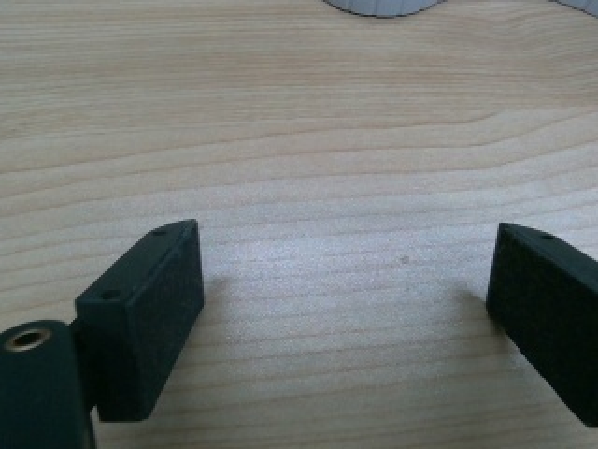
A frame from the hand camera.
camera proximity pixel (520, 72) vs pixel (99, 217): pixel (99, 217)
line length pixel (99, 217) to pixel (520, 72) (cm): 15
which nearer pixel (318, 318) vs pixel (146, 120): pixel (318, 318)
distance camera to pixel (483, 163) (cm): 12
